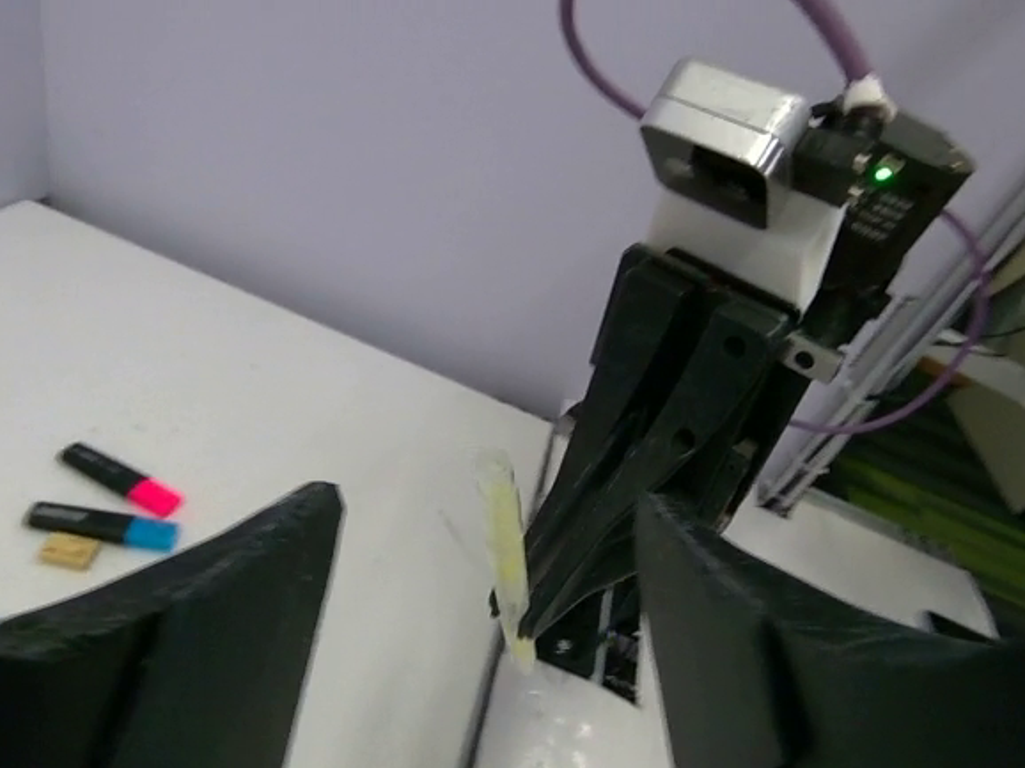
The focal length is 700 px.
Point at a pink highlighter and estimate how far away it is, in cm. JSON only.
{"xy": [107, 472], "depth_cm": 57.1}
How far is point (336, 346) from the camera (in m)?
0.83
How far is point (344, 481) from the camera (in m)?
0.68
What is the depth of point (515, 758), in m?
0.52
